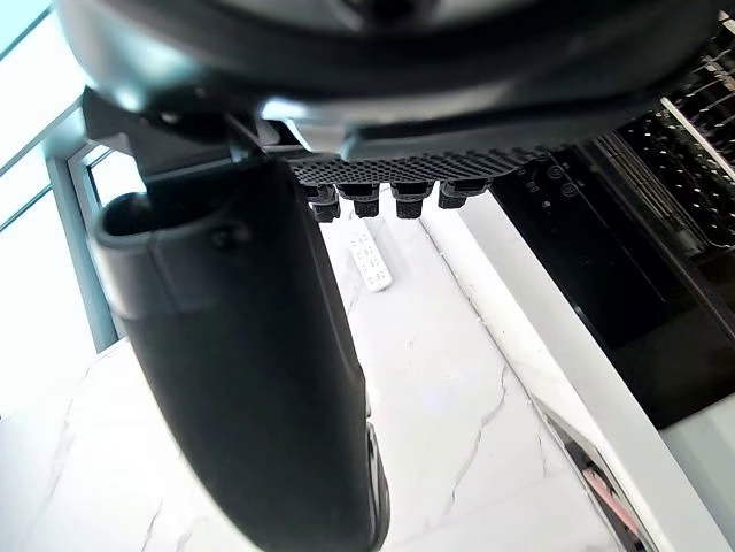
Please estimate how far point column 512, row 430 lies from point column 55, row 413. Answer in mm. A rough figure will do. A string stretched from point column 512, row 430 to point column 55, row 413 would measure 1315 millimeters.
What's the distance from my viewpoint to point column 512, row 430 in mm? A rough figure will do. From the lens, point column 512, row 430 is about 741 millimeters away.
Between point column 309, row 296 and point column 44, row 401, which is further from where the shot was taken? Between point column 44, row 401 and point column 309, row 296, the greater distance from the camera belongs to point column 44, row 401.
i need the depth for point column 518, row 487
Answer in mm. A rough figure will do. The camera sees point column 518, row 487 at a depth of 715 millimeters.
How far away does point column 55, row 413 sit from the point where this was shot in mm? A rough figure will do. The camera is separated from point column 55, row 413 by 1061 millimeters.
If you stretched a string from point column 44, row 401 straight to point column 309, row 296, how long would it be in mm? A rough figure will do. As the crow flies, point column 44, row 401 to point column 309, row 296 is 1497 millimeters.
